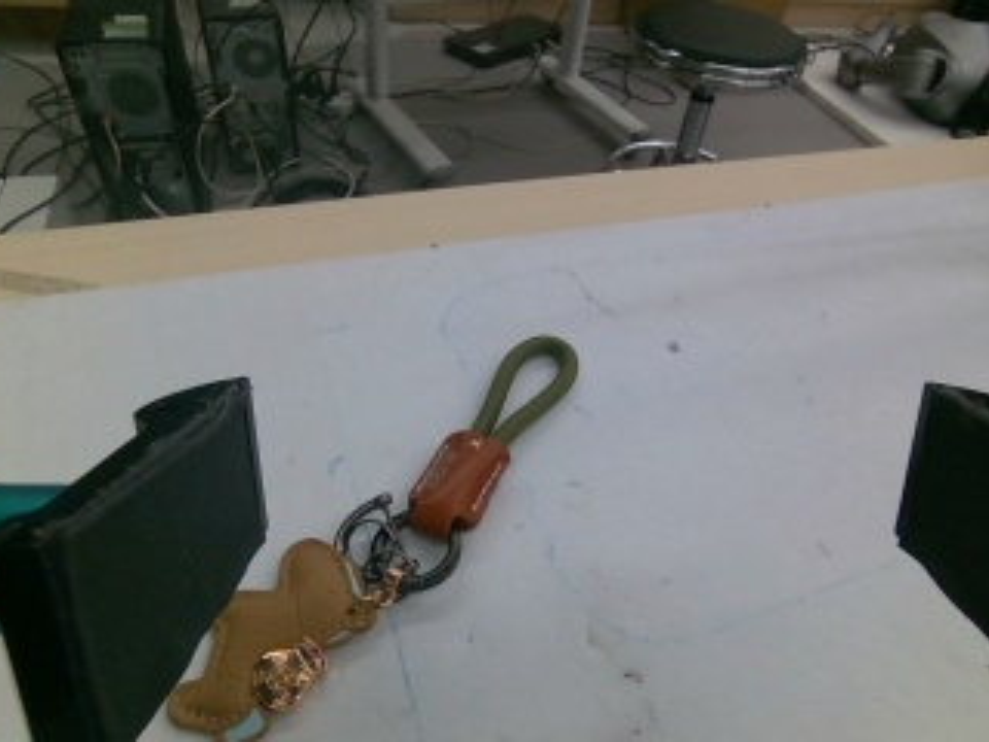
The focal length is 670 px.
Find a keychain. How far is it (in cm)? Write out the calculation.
Location: (347, 579)
Opposite edges: (352, 512), (420, 588)
Size in the image = sqrt((420 - 352)^2 + (588 - 512)^2) = 102 px
Real size: about 3.2 cm
Depth = focal length * real size / size in the image = 670 * 3.2 / 102 = 21.0 cm
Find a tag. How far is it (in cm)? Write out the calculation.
Location: (452, 493)
Opposite edges: (429, 537), (481, 435)
Size in the image = sqrt((481 - 429)^2 + (537 - 435)^2) = 114 px
Real size: about 3.8 cm
Depth = focal length * real size / size in the image = 670 * 3.8 / 114 = 22.3 cm
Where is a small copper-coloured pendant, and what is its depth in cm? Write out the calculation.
Location: (288, 669)
Opposite edges: (268, 653), (305, 690)
Size in the image = sqrt((305 - 268)^2 + (690 - 653)^2) = 52 px
Real size: about 1.4 cm
Depth = focal length * real size / size in the image = 670 * 1.4 / 52 = 18.0 cm
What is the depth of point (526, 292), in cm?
30.4
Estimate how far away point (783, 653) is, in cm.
19.6
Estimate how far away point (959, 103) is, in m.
1.974
